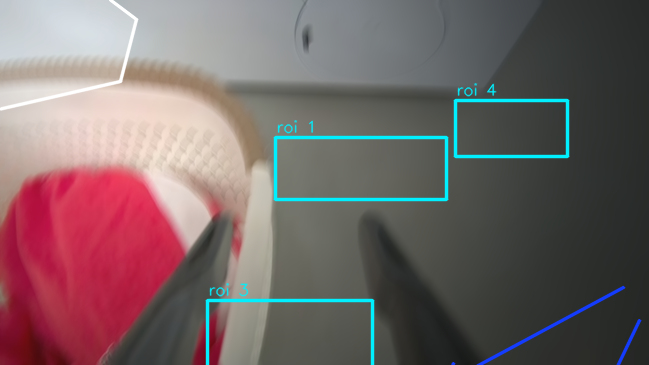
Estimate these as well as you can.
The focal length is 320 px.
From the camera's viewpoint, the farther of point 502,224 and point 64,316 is point 502,224.
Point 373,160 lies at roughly 30.0 cm from the camera.
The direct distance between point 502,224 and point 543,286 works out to 5.5 cm.
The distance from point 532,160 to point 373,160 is 13.7 cm.
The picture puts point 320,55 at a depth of 23.7 cm.
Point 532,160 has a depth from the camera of 29.1 cm.
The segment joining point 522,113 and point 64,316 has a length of 39.4 cm.
